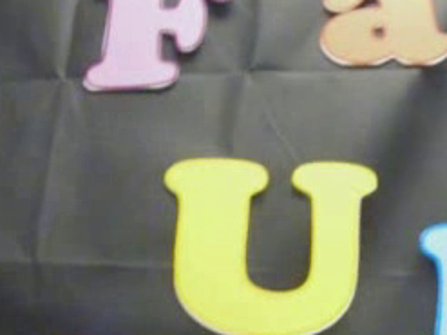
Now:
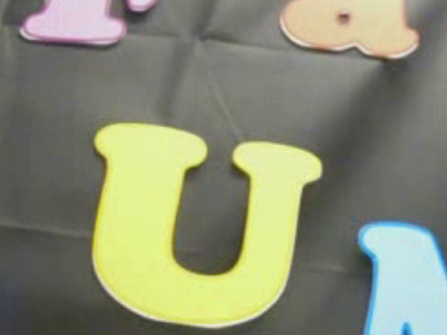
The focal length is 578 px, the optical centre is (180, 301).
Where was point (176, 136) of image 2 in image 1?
[238, 166]
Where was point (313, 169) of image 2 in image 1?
[369, 181]
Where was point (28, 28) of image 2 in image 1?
[89, 79]
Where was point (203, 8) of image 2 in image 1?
[247, 39]
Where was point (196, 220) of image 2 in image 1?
[265, 241]
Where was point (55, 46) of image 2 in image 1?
[117, 93]
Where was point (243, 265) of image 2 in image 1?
[313, 279]
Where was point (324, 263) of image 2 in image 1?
[391, 269]
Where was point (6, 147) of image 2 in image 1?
[86, 192]
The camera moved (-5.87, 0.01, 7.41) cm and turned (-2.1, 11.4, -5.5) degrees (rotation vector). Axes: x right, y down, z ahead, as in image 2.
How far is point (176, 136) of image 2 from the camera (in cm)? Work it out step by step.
Same point in image 1: (238, 166)
Lens distortion: too large to triangulate
Estimated depth ~ 90.4 cm
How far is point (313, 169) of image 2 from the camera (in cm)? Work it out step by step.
Same point in image 1: (369, 181)
Lens distortion: too large to triangulate
Estimated depth ~ 90.9 cm
